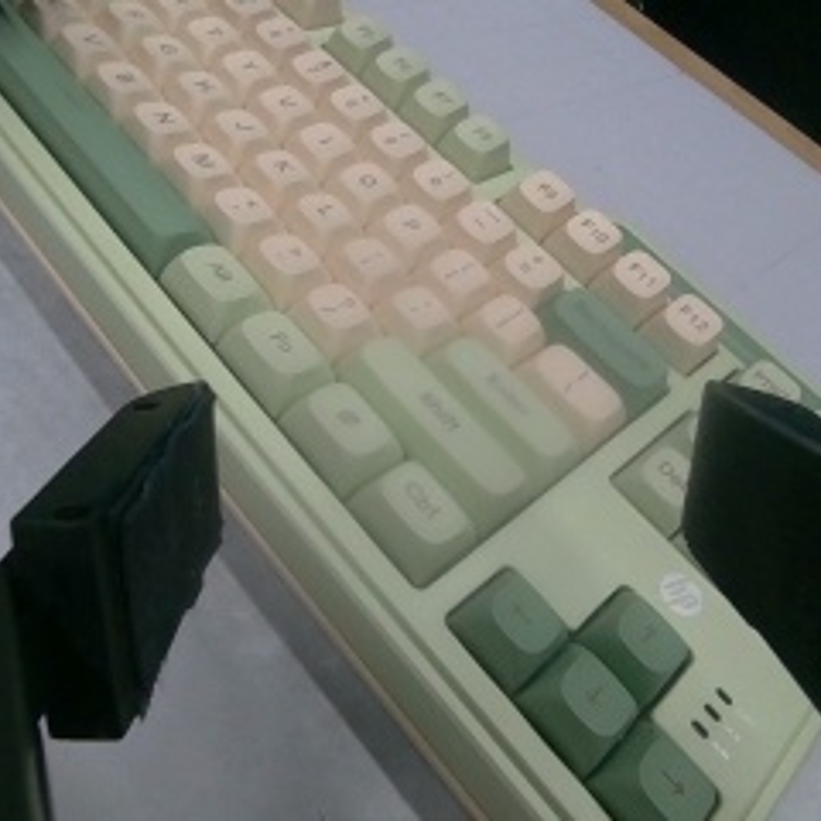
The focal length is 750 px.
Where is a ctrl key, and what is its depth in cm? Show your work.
Location: (415, 521)
Edges: (380, 478), (450, 563)
Apparent span = sqrt((450 - 380)**2 + (563 - 478)**2) = 110 px
Actual span ~ 2.2 cm
Depth = focal length * actual span / apparent span = 750 * 2.2 / 110 = 15.0 cm
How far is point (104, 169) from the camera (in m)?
0.179
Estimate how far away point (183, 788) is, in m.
0.131
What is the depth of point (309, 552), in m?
0.148
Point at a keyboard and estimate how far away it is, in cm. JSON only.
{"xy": [313, 248], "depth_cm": 19.0}
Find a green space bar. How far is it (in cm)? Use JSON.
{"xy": [141, 206], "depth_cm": 17.5}
